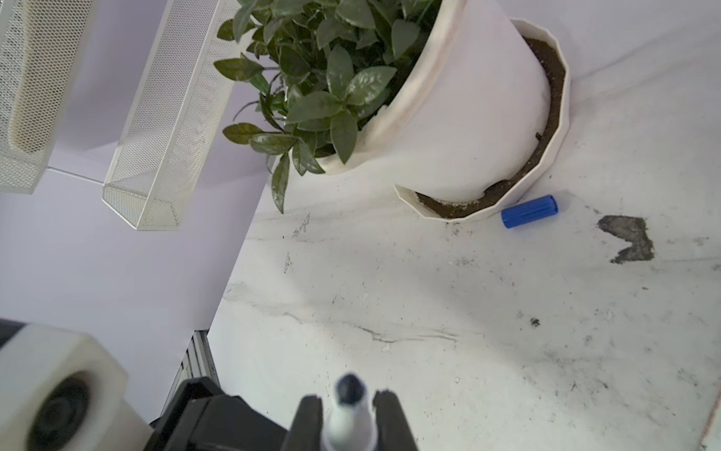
1. Let me know the depth of the point at (454, 211).
1. 30.1 cm 2. 54.8 cm
1.
2. Which is the more faraway one, the point at (565, 162) or the point at (683, 371)?
1. the point at (565, 162) 2. the point at (683, 371)
1.
3. Please tell me the depth of the point at (608, 433) as seen from the camera.
1. 35.6 cm 2. 62.7 cm 3. 20.2 cm 4. 11.5 cm
3.
4. I need to know which is nearer the camera, the point at (438, 42) or the point at (384, 354).
1. the point at (384, 354) 2. the point at (438, 42)
2.
5. I'm checking: the point at (343, 205) further than 70 cm from the camera?
1. No 2. Yes
1.
6. I'm wondering how far the point at (683, 371) is from the point at (454, 211).
1. 33.9 cm 2. 16.3 cm 3. 23.5 cm
2.
